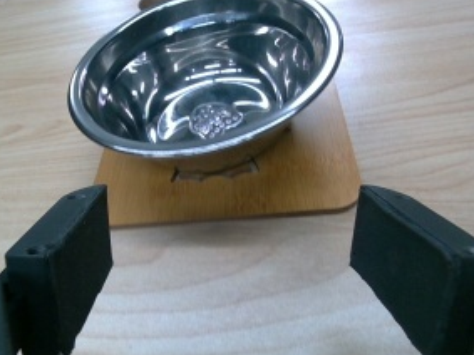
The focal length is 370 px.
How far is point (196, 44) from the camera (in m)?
0.222
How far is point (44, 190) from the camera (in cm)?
21.9
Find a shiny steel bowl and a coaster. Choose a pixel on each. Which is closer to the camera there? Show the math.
Shiny steel bowl: at (193, 82), depth ≈ 22.5 cm
Coaster: at (305, 181), depth ≈ 17.5 cm
Depths: 17.5 < 22.5
Closer: coaster
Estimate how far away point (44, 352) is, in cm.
7.0
